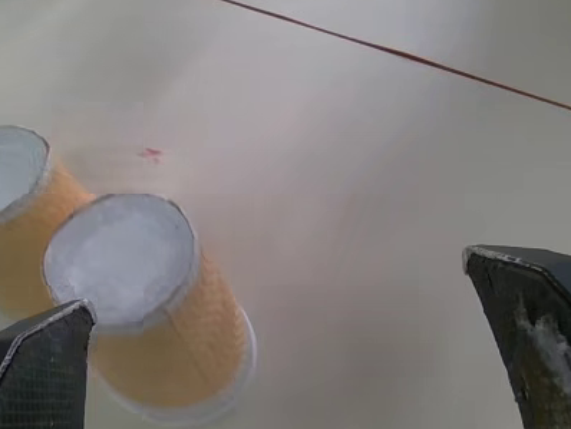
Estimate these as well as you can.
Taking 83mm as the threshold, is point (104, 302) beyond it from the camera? yes
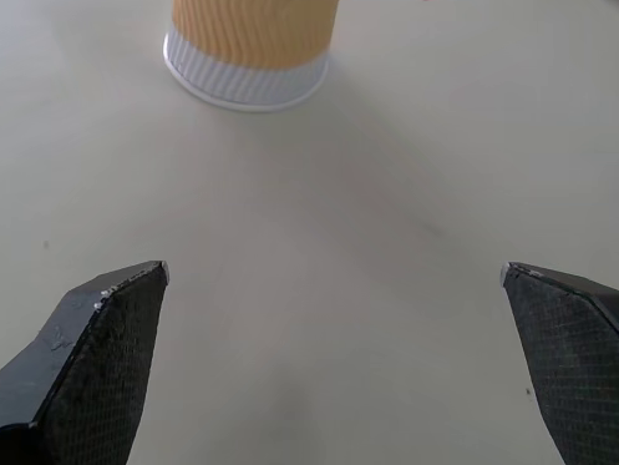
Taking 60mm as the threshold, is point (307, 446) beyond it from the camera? yes
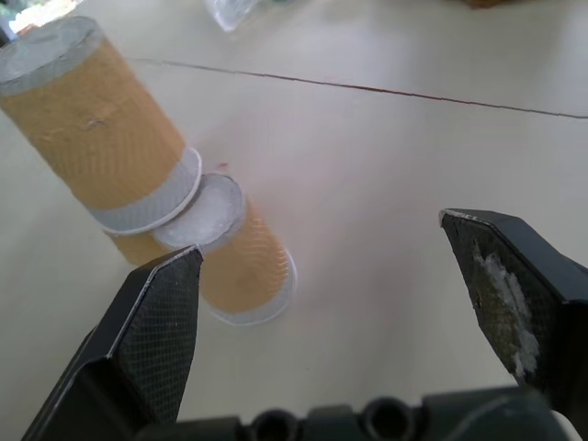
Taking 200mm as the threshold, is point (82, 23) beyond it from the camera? no
